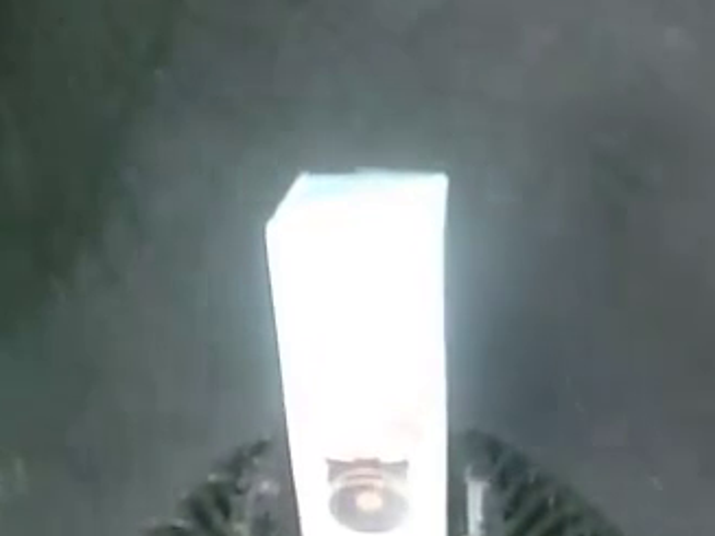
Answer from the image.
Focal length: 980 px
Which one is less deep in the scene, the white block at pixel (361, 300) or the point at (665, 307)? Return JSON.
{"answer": "white block at pixel (361, 300)"}
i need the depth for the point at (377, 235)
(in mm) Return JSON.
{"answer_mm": 114}
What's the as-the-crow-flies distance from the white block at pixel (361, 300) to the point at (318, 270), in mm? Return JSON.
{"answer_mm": 6}
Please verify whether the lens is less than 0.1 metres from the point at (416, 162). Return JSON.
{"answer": false}
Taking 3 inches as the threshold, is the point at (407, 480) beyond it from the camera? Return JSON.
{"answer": true}
